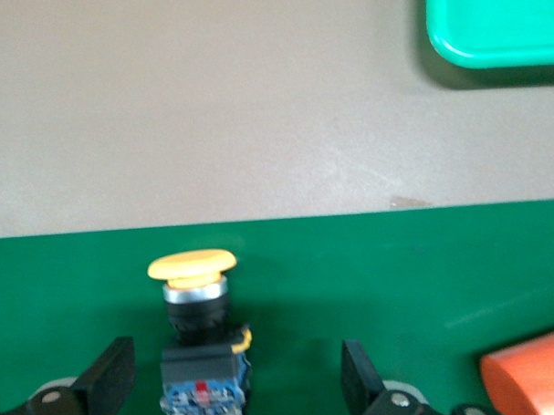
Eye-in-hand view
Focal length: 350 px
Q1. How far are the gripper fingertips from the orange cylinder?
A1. 0.115 meters

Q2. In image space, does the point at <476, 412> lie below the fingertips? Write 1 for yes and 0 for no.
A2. 1

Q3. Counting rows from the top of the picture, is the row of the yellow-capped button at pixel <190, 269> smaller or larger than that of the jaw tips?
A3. smaller

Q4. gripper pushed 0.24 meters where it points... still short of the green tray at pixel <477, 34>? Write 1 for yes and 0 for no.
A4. 0

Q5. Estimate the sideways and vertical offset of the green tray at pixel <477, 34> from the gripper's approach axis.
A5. right: 0.161 meters, then up: 0.179 meters

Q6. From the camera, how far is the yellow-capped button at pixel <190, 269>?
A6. 0.163 meters

